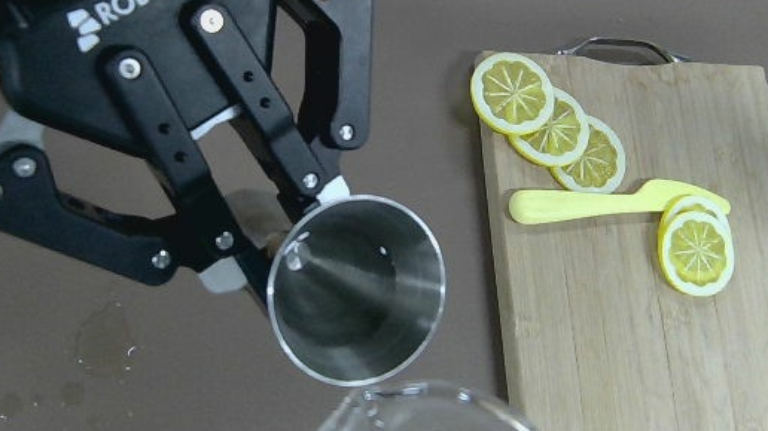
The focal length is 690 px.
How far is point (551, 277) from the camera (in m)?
0.439
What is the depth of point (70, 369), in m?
0.369
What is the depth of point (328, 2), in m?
0.205
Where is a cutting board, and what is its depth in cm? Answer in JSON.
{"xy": [628, 413], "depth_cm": 43.0}
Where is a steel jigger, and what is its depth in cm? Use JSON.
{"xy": [359, 290], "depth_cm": 19.3}
